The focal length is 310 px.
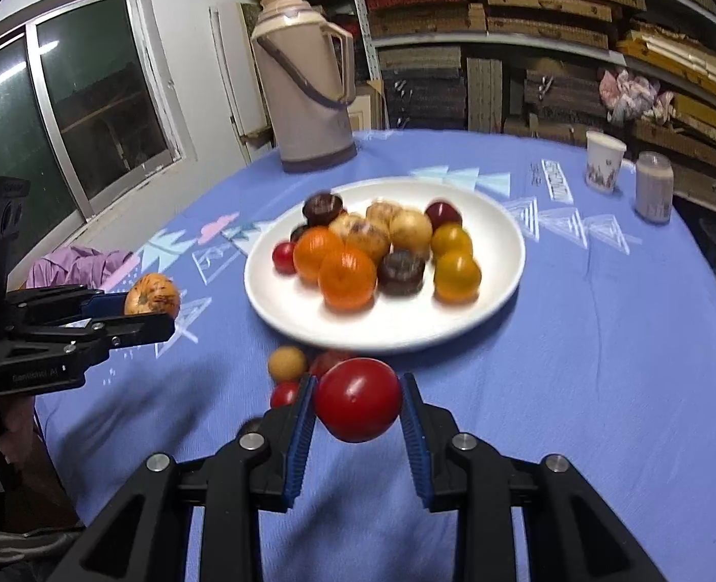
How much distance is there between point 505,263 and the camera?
0.247 m

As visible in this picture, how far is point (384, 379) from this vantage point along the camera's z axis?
0.107m

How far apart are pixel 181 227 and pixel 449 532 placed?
563 millimetres

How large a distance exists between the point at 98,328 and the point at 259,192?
471mm

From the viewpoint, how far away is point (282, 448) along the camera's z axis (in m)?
0.076

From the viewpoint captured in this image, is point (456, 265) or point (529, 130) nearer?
point (456, 265)

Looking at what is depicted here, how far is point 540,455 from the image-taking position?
0.477ft

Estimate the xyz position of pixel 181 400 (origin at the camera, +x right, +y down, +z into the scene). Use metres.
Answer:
(-0.148, 0.090, 0.219)

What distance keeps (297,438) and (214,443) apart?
151mm

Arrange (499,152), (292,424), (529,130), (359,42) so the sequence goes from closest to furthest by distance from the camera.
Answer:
(292,424) → (499,152) → (529,130) → (359,42)

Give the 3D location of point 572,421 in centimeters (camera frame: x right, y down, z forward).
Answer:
(13.9, 8.3, 15.5)

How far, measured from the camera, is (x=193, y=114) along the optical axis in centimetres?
120.5

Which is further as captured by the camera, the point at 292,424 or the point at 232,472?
the point at 292,424

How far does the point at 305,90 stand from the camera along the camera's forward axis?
17.94 inches

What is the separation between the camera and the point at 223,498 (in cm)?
5.4

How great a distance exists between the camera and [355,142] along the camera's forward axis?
0.660 metres

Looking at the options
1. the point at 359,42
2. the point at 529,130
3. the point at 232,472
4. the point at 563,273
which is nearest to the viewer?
the point at 232,472

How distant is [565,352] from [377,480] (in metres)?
0.162

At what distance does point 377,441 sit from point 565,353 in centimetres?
15.2

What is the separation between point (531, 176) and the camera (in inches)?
16.77

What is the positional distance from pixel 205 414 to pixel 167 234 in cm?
39.3

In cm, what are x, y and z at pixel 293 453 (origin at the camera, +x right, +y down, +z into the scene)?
(-1.8, 4.4, 7.5)
